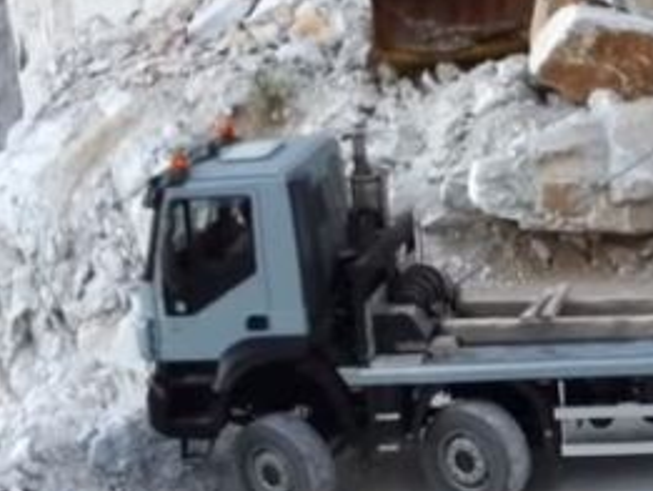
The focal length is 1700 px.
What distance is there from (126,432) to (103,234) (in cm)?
372

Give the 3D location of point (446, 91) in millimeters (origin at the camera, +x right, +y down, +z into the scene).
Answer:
(1038, -1322, 14757)

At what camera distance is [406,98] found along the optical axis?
48.9 feet

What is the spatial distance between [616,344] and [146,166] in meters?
6.01

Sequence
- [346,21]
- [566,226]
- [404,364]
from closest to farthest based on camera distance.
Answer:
[404,364] → [566,226] → [346,21]

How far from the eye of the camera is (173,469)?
10.7 metres

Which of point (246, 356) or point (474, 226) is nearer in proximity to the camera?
point (246, 356)

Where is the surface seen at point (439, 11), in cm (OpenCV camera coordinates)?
(101, -208, 1536)

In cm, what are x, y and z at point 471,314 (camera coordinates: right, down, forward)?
(90, 43, 1059)

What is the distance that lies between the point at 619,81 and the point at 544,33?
77 cm

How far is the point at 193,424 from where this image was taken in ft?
33.3

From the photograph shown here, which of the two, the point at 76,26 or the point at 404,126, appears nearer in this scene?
the point at 404,126

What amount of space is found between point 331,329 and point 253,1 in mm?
7420

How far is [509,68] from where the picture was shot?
14.5 m

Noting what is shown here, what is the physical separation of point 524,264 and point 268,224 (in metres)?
4.34

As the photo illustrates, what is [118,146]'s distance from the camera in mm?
15164

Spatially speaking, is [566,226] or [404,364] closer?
[404,364]

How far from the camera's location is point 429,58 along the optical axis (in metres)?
15.1

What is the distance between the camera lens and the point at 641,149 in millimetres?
12970

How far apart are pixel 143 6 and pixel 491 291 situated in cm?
1366

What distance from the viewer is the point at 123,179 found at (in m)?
14.6

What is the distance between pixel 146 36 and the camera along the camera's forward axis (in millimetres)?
17322

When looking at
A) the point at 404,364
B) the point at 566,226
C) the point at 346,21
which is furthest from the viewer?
the point at 346,21
